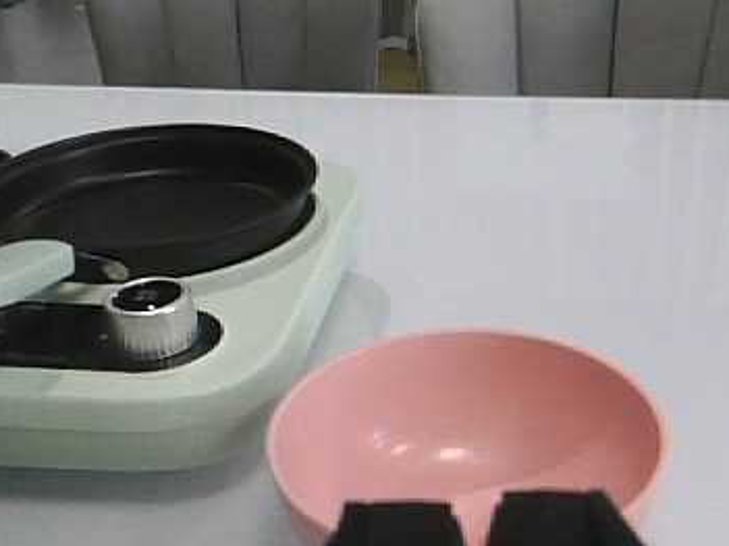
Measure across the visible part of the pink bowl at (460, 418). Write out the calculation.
True size ≈ 13.0 cm
Edge pixels: (268, 447), (665, 447)
Size in the image = 665 − 268 = 397 px
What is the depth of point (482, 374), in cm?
39.7
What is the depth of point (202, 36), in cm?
174.3
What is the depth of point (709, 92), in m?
1.250
